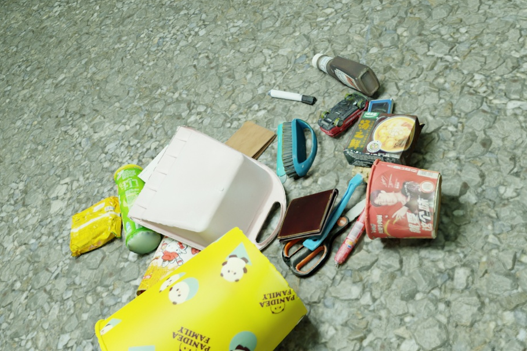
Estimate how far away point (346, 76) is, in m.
1.15
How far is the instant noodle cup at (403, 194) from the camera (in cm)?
88.3
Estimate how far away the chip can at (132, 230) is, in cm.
116.2
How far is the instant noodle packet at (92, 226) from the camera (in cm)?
119.7
